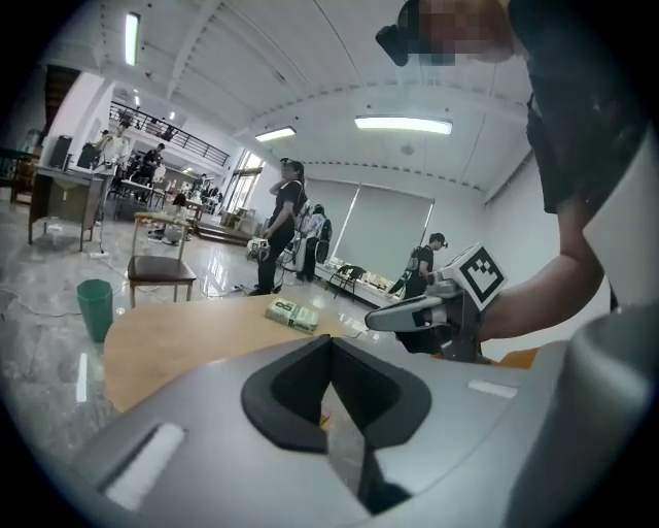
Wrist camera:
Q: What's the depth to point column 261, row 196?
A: Somewhere near 466.2 centimetres.
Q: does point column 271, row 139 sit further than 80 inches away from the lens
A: yes
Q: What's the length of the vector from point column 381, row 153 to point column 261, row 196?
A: Looks like 383.3 centimetres.
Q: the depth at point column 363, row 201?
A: That's 358.9 centimetres.
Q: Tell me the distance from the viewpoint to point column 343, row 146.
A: It's roughly 289.5 centimetres from the lens.
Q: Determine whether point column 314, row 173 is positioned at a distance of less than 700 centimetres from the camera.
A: yes
